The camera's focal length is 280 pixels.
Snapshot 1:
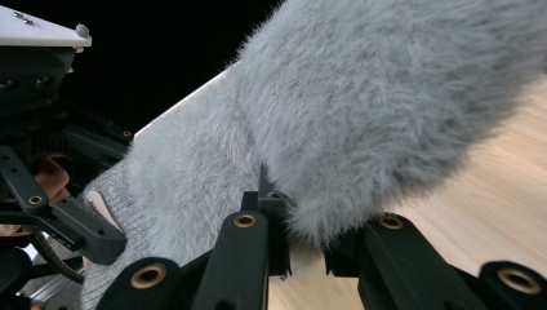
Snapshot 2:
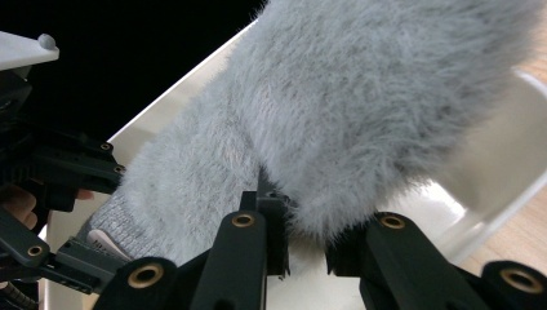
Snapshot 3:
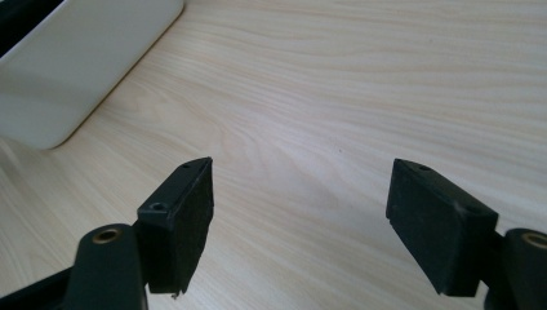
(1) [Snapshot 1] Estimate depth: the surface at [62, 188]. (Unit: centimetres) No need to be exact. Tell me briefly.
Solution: Roughly 21 cm from the viewpoint.
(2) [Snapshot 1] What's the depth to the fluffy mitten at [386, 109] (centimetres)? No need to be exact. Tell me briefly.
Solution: It's roughly 7 cm from the lens.
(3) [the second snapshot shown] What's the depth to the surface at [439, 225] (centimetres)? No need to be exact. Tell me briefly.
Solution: 19 cm or so.
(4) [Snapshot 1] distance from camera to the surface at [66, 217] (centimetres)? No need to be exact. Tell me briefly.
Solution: Close to 14 cm.
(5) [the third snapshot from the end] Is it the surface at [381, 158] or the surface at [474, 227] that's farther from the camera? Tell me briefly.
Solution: The surface at [474, 227] is more distant.
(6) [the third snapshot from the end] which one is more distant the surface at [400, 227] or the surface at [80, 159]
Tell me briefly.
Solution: That would be the surface at [80, 159].
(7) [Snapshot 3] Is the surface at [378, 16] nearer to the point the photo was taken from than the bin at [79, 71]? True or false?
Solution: True.
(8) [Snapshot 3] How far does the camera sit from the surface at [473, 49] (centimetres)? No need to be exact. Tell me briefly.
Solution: The camera is 20 cm from the surface at [473, 49].
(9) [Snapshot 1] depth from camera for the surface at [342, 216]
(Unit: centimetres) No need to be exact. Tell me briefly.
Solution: About 7 cm.
